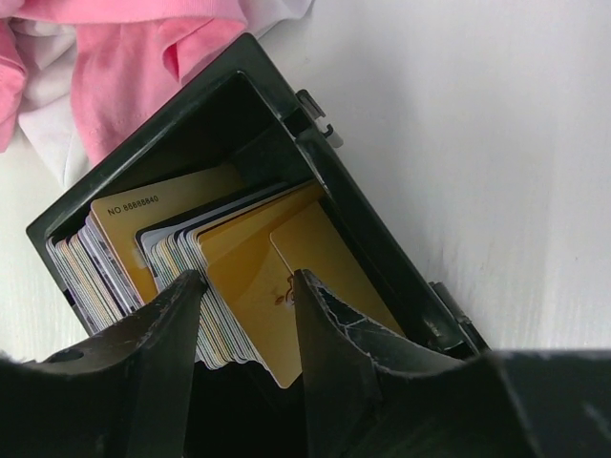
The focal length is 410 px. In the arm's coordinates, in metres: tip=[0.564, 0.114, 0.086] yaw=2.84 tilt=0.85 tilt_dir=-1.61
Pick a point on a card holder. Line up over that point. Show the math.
Card holder: pixel (236, 119)
Going straight down, the gripper lands at: (245, 276)
Offset right in the picture ≈ -0.010 m
Offset up in the picture ≈ 0.061 m
Picture right, in the arm's axes = (cos(yaw), sin(yaw)) = (cos(2.84), sin(2.84)) = (-0.955, 0.297)
Picture up, in the arm's axes = (-sin(yaw), cos(yaw)) = (-0.297, -0.955)
Move = offset right × picture right + offset up × picture up = -0.010 × (-0.955, 0.297) + 0.061 × (-0.297, -0.955) = (-0.009, -0.061) m
New position = tip + move = (0.564, 0.114) + (-0.009, -0.061) = (0.555, 0.053) m
Length of the move = √((-0.009)² + (-0.061)²) = 0.062 m
Lined up already (within 0.02 m)? 0.062 ≥ 0.02, so no
